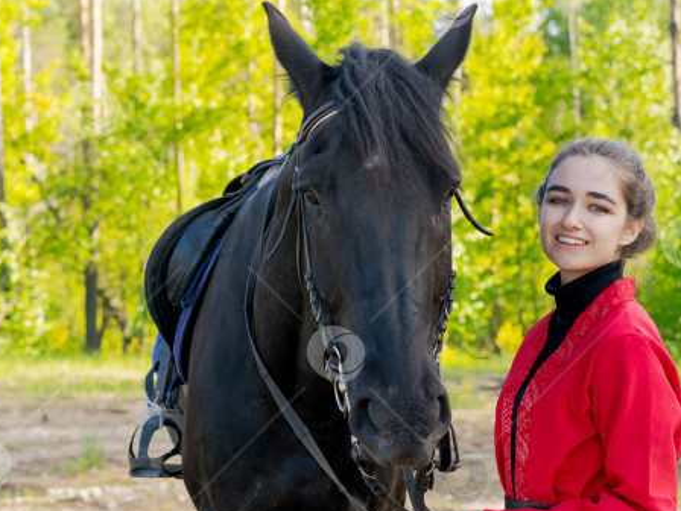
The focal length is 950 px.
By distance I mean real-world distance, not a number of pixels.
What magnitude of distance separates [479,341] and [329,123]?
13.5 meters

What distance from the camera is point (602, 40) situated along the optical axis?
23.4 metres

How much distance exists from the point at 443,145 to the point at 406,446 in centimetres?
77

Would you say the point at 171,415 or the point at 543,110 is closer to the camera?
the point at 171,415

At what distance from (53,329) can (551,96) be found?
1037 centimetres

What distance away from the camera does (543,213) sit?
222 cm

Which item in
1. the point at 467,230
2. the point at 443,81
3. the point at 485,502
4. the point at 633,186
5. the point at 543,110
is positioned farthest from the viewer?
the point at 543,110

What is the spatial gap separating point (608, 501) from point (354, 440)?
553 millimetres

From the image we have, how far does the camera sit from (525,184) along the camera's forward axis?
45.0 ft

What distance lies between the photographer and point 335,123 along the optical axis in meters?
2.38

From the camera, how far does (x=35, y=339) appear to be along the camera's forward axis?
54.3 ft

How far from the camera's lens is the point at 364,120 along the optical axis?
2.31 meters

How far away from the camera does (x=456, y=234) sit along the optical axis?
1254 centimetres

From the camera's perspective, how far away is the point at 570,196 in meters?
2.17

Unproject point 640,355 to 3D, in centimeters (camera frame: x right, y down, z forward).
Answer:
(62, 20, 192)

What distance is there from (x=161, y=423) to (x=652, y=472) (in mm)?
2555

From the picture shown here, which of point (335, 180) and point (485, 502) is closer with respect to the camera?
point (335, 180)

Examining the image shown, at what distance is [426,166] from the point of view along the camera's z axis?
2306 millimetres

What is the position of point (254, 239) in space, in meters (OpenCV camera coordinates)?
(-0.28, -0.05, 3.17)

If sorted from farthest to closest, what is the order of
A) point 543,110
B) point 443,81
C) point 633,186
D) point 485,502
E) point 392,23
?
1. point 392,23
2. point 543,110
3. point 485,502
4. point 443,81
5. point 633,186

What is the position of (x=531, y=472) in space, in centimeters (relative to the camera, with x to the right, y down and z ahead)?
(43, 49, 212)

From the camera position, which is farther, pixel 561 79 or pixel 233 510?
pixel 561 79

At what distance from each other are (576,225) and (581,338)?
25 centimetres
